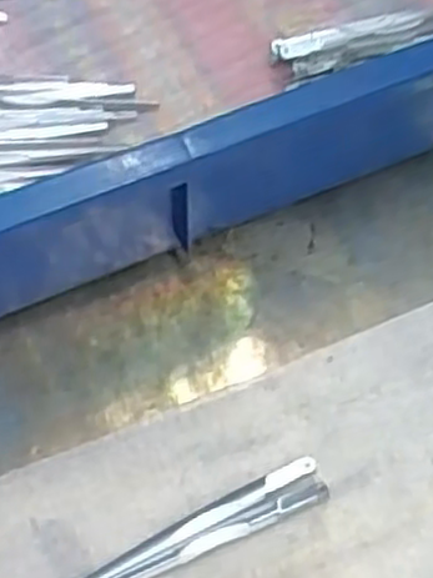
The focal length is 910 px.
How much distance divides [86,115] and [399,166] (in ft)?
0.47

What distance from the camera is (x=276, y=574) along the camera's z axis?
30.7 centimetres

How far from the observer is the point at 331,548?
1.020 feet

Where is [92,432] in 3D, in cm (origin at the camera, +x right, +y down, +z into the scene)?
(-4.7, 5.4, 33.9)

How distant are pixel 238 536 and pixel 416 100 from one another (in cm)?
17.9

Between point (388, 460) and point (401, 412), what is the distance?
2.0 cm

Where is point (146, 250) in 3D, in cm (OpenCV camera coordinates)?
(-2.9, -1.6, 38.1)

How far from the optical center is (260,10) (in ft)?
1.50

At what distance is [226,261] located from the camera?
15.08 inches

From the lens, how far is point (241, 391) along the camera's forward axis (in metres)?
0.35

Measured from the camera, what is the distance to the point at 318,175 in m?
0.39

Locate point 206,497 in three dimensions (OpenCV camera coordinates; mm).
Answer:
(-4, 75, 323)

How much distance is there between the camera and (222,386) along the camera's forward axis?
351mm

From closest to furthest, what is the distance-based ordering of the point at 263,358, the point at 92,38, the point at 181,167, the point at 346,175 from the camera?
the point at 181,167
the point at 263,358
the point at 346,175
the point at 92,38

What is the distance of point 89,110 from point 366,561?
0.764 ft

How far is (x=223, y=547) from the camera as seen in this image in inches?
12.26

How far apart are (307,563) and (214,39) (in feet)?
0.84

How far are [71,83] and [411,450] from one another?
23.1 cm

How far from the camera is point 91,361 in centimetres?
35.9

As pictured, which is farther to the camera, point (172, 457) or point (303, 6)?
point (303, 6)

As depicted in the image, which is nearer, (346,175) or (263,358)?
(263,358)

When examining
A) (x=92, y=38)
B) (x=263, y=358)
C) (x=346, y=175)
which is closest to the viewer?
(x=263, y=358)

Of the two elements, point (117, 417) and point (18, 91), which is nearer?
point (117, 417)
